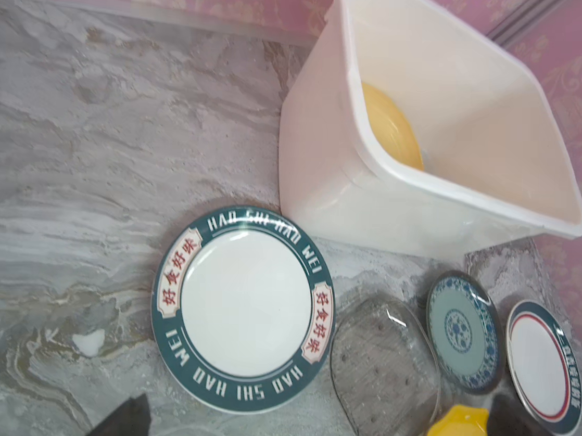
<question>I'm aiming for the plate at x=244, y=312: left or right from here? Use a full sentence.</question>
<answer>With the gripper as reference, the plate at x=244, y=312 sits to the left.</answer>
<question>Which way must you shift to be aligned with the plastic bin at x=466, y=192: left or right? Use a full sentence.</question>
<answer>To grasp the plastic bin, the jaws have to slide right.</answer>
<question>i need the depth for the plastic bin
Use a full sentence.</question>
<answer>The plastic bin sits 288 millimeters from the camera.</answer>
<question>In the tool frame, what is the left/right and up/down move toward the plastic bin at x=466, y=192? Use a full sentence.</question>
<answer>To center the plastic bin at x=466, y=192 on the tool axis, the gripper moves 121 millimeters to the right and 27 millimeters down.</answer>
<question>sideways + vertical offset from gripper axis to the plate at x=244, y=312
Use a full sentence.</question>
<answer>To line the gripper up with the plate at x=244, y=312 in its own frame, it should move 72 millimeters to the left and 145 millimeters down.</answer>
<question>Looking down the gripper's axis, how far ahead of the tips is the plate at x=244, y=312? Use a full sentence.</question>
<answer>Only counting the approach direction, the plate at x=244, y=312 is forward of the fingertip plane by 201 millimeters.</answer>
